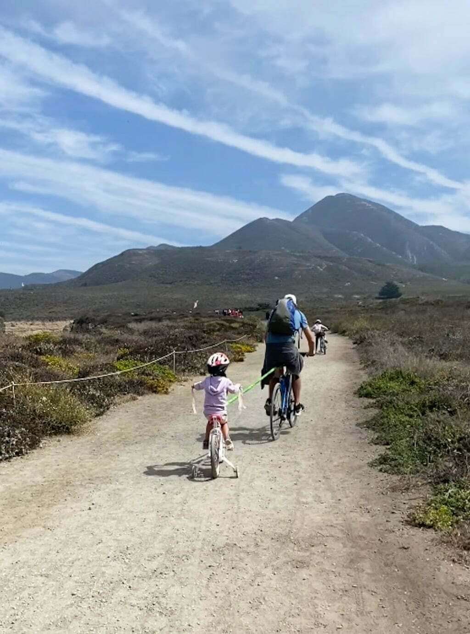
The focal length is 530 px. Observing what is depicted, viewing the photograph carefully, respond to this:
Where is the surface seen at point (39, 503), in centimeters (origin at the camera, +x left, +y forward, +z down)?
(217, 590, 208)

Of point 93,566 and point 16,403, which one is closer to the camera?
point 93,566

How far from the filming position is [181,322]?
36312 mm

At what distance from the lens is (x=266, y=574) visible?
422 centimetres

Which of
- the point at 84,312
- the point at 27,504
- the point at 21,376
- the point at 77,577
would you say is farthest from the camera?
the point at 84,312

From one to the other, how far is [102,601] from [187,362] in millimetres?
13461

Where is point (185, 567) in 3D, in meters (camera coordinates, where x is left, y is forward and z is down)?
(0.40, 4.32, 2.05)

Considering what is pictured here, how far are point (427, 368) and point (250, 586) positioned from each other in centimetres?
1030

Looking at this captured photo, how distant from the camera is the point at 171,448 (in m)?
8.30

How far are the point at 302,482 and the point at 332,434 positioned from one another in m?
2.63

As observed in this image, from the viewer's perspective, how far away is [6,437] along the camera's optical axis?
795cm

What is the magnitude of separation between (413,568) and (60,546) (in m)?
3.05

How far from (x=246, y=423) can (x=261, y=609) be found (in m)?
6.15

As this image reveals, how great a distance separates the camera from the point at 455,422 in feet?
25.6

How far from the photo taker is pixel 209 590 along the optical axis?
398cm

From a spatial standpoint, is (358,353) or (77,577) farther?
(358,353)

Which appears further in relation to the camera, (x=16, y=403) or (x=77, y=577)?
(x=16, y=403)

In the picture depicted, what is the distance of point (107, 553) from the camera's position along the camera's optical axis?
4.59 metres

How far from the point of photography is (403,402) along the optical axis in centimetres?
1016

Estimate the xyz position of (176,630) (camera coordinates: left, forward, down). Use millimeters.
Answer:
(383, 3496, 2070)

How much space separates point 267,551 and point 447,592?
1461 millimetres

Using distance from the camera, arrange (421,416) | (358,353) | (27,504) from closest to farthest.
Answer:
(27,504) → (421,416) → (358,353)

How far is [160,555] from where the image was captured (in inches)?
178
